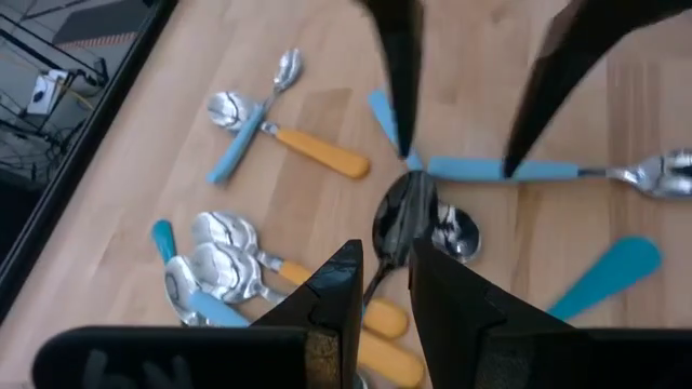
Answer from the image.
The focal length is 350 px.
Prompt: Starting from the blue handle at <630, 260>, which way in the image do you go to reach the light-blue handle at <448, 168>: up or down?
Response: up

Prompt: If the gripper wants to steer clear of the blue handle at <630, 260>, which way should it move laterally?
Response: left

Prompt: Across the image, toward the light-blue handle at <448, 168>, which way does the blue handle at <630, 260> need to go? Left or right?
Response: left

